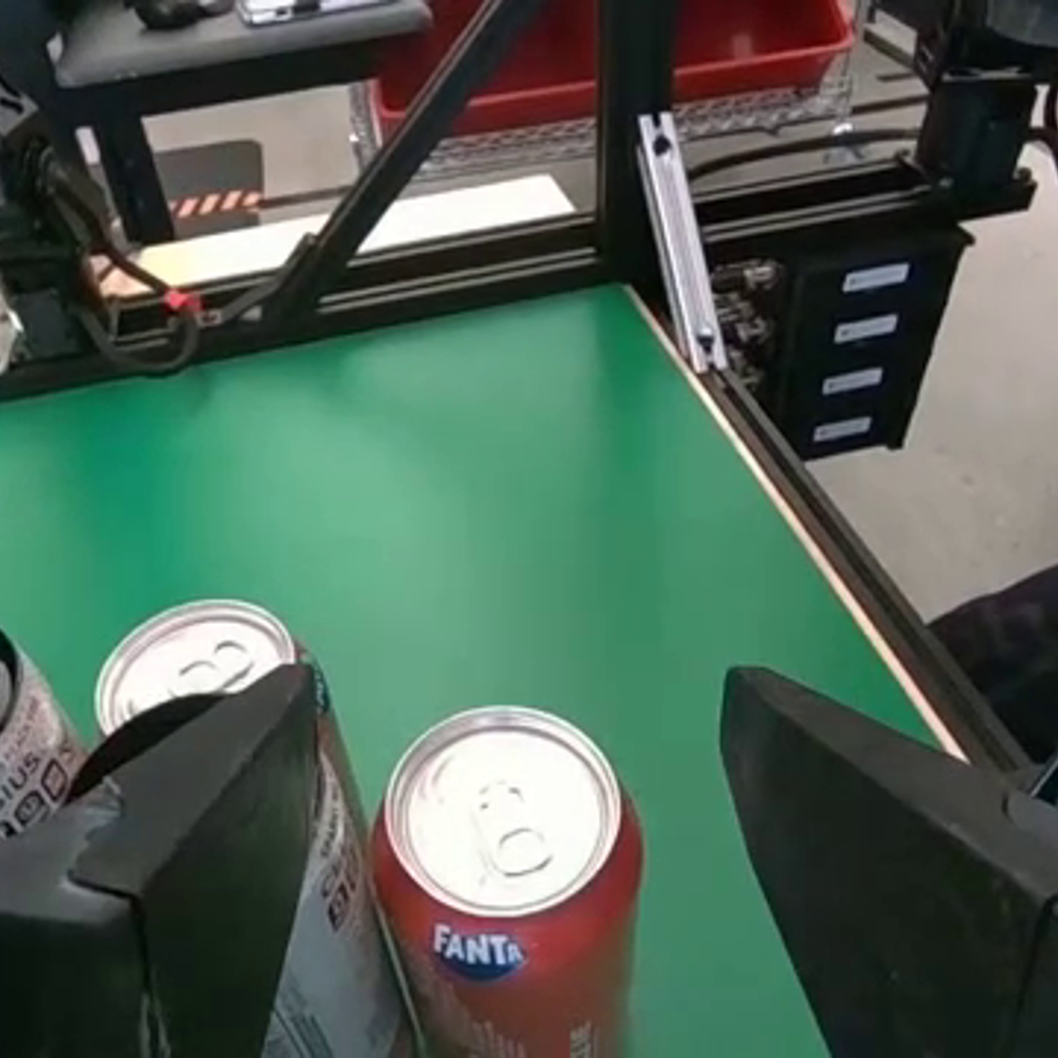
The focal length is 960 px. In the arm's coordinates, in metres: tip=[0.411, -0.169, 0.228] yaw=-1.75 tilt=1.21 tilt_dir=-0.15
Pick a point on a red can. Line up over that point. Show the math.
Red can: pixel (498, 853)
Where the gripper would land: below the picture
Gap right in the picture ≈ -0.005 m
Gap up in the picture ≈ 0.043 m
Picture right, in the arm's axes = (cos(yaw), sin(yaw)) = (cos(-1.75), sin(-1.75)) = (-0.178, -0.984)
Picture up, in the arm's axes = (-sin(yaw), cos(yaw)) = (0.984, -0.178)
Move = gap right × picture right + gap up × picture up = -0.005 × (-0.178, -0.984) + 0.043 × (0.984, -0.178) = (0.043, -0.003) m
Target = tip + move = (0.411, -0.169) + (0.043, -0.003) = (0.454, -0.172) m
Distance to move = √(0.043² + (-0.003)²) = 0.043 m
Lined up before the move (within 0.02 m)? 0.043 ≥ 0.02, so no
